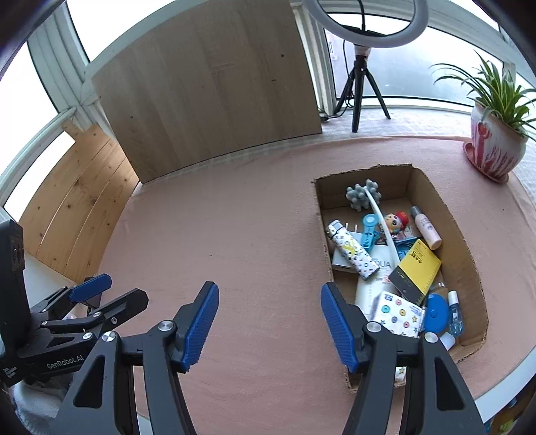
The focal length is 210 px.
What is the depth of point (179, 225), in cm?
39.0
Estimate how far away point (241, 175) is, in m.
0.422
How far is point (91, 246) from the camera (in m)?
0.393
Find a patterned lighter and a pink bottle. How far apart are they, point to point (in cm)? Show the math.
Patterned lighter: at (351, 249), depth ≈ 22.2 cm
Pink bottle: at (426, 228), depth ≈ 21.6 cm
Difference across the image ≈ 11.7 cm
Depth difference = 22.2 − 21.6 = 0.6 cm
Straight-line distance = √(difference across the image² + depth difference²) = √(11.7² + 0.6²) = 11.7 cm
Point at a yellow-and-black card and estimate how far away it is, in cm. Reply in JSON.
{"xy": [415, 271], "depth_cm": 18.8}
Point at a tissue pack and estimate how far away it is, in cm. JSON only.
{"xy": [396, 313], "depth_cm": 14.7}
